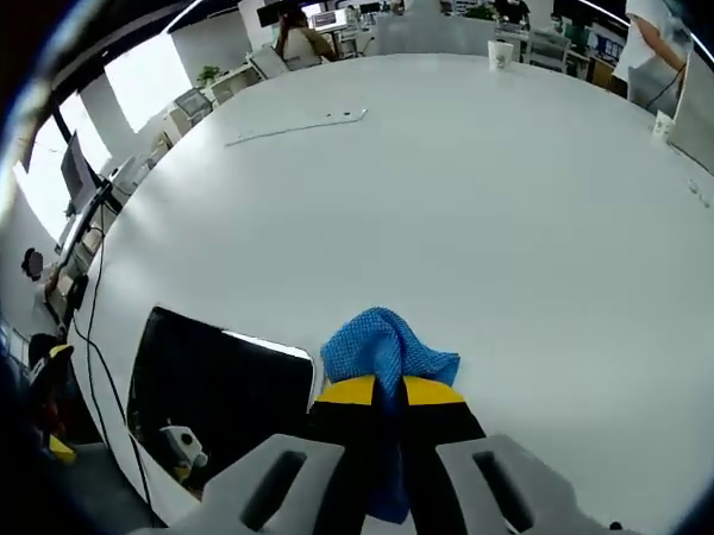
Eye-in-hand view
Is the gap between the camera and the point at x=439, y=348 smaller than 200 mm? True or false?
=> true
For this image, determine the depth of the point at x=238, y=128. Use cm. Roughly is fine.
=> about 46 cm
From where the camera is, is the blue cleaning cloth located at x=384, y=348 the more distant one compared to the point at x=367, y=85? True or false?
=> false
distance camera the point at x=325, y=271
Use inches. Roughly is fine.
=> about 7 in
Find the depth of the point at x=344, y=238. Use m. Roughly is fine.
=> about 0.20 m
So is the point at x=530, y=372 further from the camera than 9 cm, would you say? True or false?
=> true
